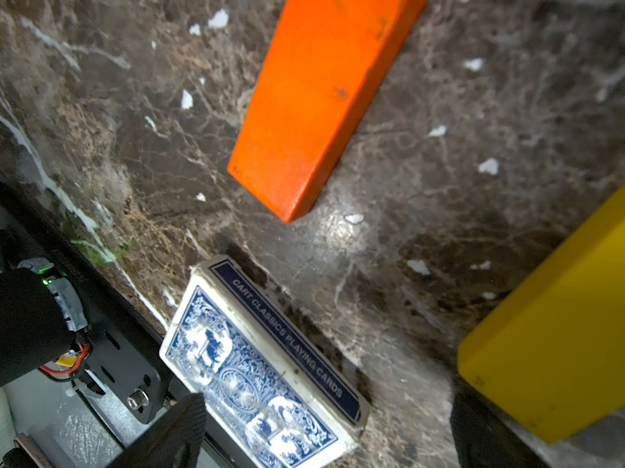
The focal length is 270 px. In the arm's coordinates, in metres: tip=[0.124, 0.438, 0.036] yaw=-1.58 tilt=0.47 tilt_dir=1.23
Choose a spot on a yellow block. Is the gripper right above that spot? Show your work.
Yellow block: pixel (606, 322)
Going straight down, the gripper lands at: (351, 362)
Offset right in the image ~ 0.066 m
Offset up in the image ~ 0.045 m
Image right, in the arm's axes = (cos(yaw), sin(yaw)) = (cos(-1.58), sin(-1.58)) = (-0.009, -1.000)
Image up, in the arm's axes = (-sin(yaw), cos(yaw)) = (1.000, -0.009)
Move = offset right * image right + offset up * image up = 0.066 * (-0.009, -1.000) + 0.045 * (1.000, -0.009) = (0.044, -0.066) m
Goal = tip + move = (0.124, 0.438) + (0.044, -0.066) = (0.168, 0.372) m
Distance to move = sqrt(0.044**2 + (-0.066)**2) = 0.079 m
Lined up (within 0.02 m)? 0.079 >= 0.02, so no
